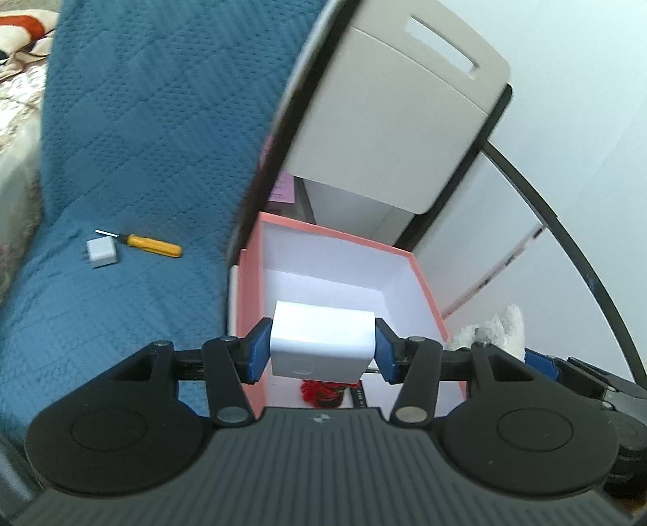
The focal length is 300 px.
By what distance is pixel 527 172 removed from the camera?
0.482 meters

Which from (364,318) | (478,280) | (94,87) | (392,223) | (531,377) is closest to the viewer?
(531,377)

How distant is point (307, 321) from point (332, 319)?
1.1cm

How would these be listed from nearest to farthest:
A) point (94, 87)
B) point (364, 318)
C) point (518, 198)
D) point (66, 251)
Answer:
point (364, 318)
point (94, 87)
point (66, 251)
point (518, 198)

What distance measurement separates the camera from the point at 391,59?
1.197 ft

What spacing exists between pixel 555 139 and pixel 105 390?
2.200ft

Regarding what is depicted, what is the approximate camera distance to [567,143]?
399 mm

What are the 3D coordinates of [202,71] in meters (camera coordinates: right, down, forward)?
(-0.156, -0.239, 0.321)

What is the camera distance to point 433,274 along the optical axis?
2.173ft

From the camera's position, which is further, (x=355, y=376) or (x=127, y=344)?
(x=127, y=344)

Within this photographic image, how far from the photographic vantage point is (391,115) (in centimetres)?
43.0

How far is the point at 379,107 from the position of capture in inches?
16.45

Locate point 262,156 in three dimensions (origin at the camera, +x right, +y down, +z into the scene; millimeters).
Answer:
(-90, -148, 437)

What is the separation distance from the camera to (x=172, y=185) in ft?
1.389

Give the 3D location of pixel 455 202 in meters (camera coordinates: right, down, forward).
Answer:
(0.298, -0.118, 0.626)

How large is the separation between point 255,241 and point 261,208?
6.1 centimetres

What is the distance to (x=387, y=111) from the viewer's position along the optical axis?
1.390 ft

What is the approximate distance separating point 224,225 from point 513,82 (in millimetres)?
677

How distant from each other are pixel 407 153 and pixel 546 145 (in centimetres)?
29.3

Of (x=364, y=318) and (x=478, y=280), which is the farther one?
(x=478, y=280)

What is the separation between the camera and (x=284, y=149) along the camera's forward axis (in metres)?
0.430

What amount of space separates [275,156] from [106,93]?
0.276 meters

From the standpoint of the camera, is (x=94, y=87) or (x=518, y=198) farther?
(x=518, y=198)
